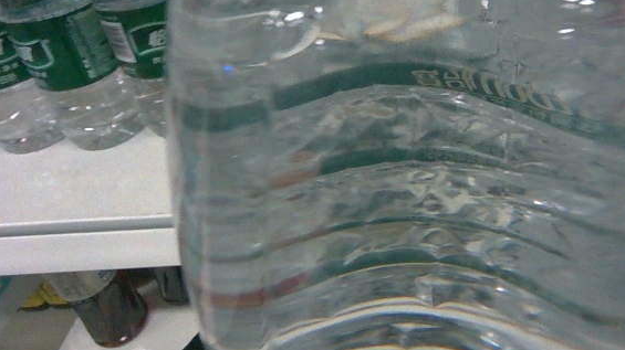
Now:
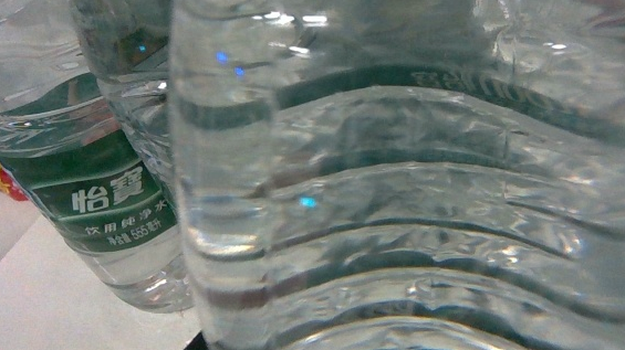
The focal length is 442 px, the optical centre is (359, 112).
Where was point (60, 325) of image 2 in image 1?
out of view
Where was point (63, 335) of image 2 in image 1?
out of view
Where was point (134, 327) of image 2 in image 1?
[6, 160]
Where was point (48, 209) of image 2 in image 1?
out of view
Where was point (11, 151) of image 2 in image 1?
out of view
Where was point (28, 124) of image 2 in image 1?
out of view
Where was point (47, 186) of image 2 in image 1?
out of view
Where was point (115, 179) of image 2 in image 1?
out of view
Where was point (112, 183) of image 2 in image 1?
out of view
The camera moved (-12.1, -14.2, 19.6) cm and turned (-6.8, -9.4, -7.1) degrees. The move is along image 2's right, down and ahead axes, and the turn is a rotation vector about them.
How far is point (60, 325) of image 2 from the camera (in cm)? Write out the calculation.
Match in image 1: out of view, so can't triangulate
Depth by eye ≈ 21.5 cm
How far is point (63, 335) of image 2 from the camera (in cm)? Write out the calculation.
Match in image 1: out of view, so can't triangulate
Depth by eye ≈ 21.1 cm
